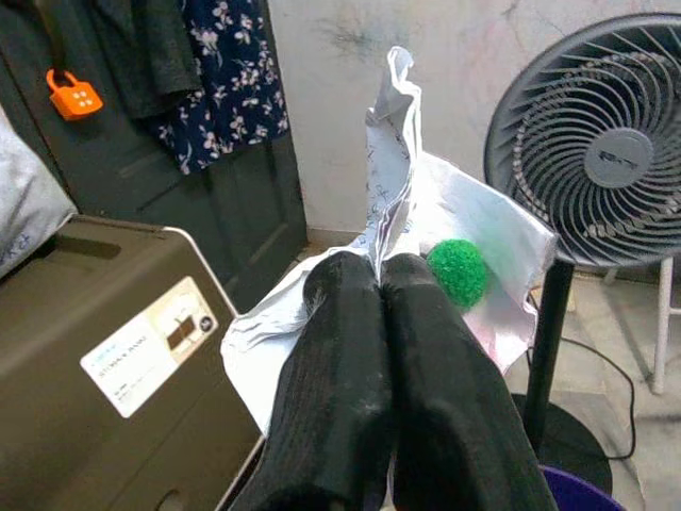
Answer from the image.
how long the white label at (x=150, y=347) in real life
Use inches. ~3.9 inches
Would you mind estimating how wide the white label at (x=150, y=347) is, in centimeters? ~5.1 centimeters
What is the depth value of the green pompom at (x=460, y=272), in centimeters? ~11.4 centimeters
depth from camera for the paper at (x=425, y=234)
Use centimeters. ~12.2 centimeters
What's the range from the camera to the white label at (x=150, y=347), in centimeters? ~30.8 centimeters
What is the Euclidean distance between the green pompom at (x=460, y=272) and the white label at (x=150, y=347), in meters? ~0.263 meters
